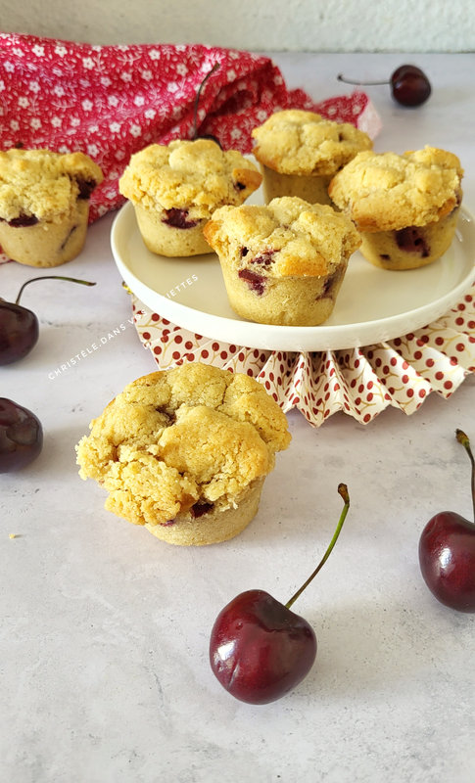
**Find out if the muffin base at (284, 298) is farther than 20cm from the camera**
yes

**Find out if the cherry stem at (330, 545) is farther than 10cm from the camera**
yes

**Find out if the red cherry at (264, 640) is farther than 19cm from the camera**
yes

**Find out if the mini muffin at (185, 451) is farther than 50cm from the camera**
no

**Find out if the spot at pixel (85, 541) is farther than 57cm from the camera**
no

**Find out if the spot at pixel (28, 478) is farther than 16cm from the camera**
yes

